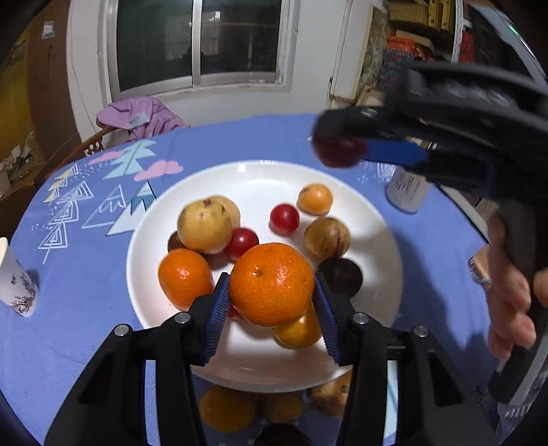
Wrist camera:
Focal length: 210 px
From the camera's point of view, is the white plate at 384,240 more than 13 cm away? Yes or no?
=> Yes.
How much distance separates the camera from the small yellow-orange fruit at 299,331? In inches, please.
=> Approx. 4.9 in.
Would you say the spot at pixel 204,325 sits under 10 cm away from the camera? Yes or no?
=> Yes.
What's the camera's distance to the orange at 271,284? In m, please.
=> Approx. 0.094 m.
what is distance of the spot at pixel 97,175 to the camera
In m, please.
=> Approx. 0.297 m.
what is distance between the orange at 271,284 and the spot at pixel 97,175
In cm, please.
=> Approx. 41.2 cm.
